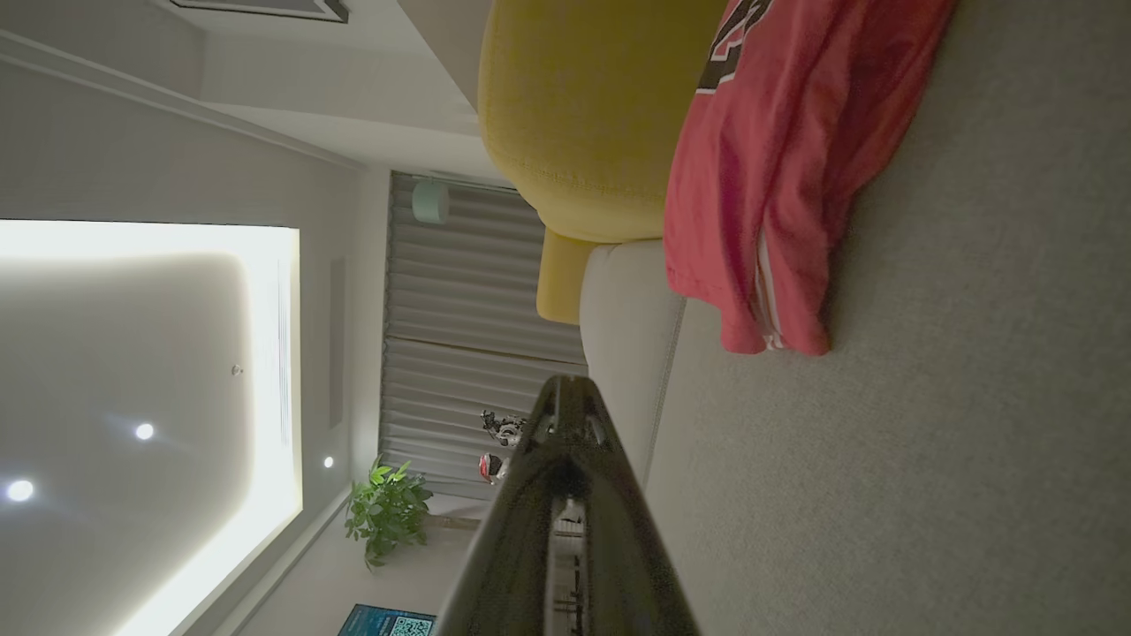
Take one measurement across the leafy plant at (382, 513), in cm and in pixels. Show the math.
True size ≈ 56.9 cm
Opposite edges: (349, 509), (423, 518)
Size in the image = sqrt((423 - 349)^2 + (518 - 509)^2) = 75 px
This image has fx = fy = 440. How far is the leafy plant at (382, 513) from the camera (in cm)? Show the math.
Depth = focal length * true size / size in the image = 440 * 56.9 / 75 = 333.8 cm
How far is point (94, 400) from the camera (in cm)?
182.0
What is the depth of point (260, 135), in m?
2.334
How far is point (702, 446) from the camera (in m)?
0.347
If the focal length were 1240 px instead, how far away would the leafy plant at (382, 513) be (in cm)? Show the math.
Depth = focal length * true size / size in the image = 1240 * 56.9 / 75 = 940.7 cm
